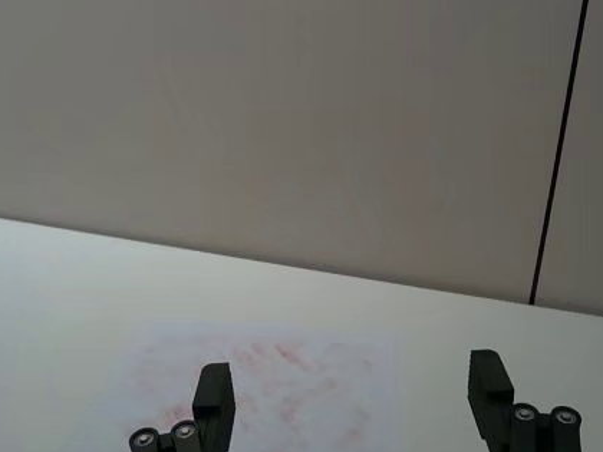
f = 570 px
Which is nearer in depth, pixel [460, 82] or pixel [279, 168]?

Pixel [460, 82] is the nearer one.

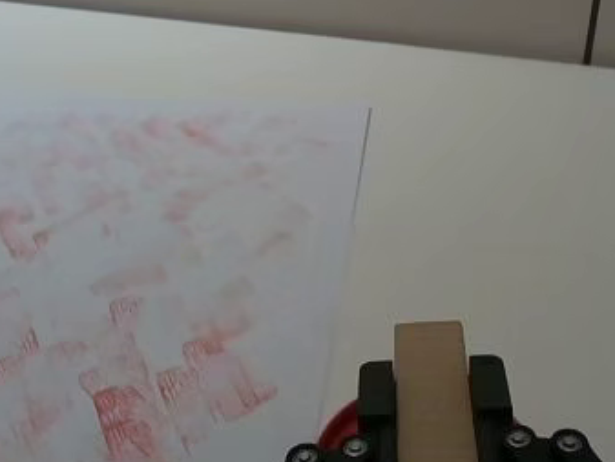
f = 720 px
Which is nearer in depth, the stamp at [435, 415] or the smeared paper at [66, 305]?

The stamp is the nearer one.

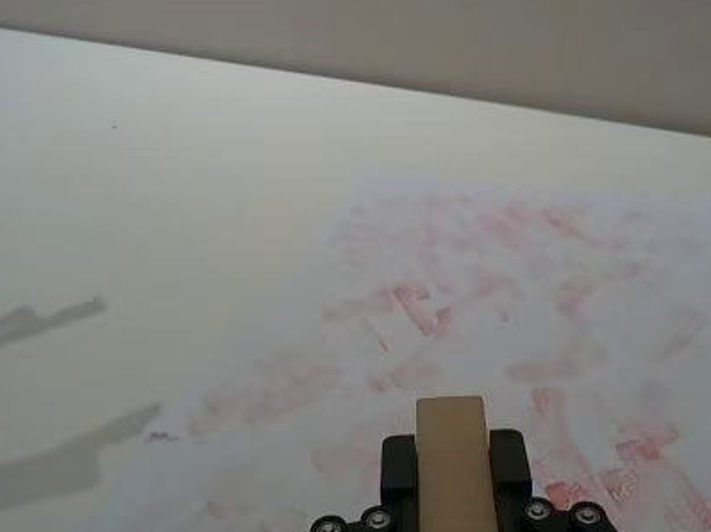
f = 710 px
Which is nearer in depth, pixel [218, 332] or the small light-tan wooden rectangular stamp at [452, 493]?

The small light-tan wooden rectangular stamp at [452, 493] is the nearer one.

